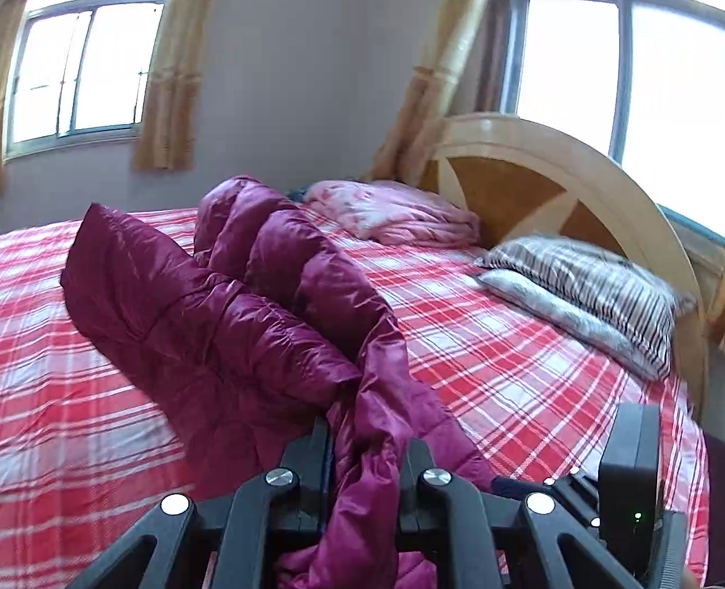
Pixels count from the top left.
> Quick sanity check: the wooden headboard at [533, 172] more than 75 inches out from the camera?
nope
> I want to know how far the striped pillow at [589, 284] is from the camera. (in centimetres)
70.3 centimetres
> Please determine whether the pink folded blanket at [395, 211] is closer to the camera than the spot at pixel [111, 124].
yep
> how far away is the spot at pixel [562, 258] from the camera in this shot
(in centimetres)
78.2 centimetres
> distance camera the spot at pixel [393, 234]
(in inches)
42.6 inches
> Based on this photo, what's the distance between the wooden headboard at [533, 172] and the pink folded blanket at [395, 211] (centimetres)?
52.9 centimetres
